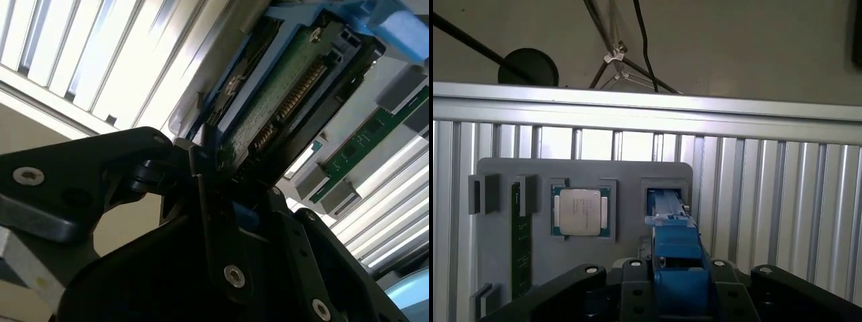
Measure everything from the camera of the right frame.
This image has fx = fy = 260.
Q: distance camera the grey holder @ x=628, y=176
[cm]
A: 24.6
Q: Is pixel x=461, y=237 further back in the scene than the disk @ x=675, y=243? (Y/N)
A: Y.
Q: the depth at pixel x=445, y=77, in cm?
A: 108.0
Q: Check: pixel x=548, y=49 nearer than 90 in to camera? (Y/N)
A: Y.
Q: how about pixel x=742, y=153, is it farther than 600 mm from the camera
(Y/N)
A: N.
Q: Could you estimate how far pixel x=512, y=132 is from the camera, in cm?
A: 25.6
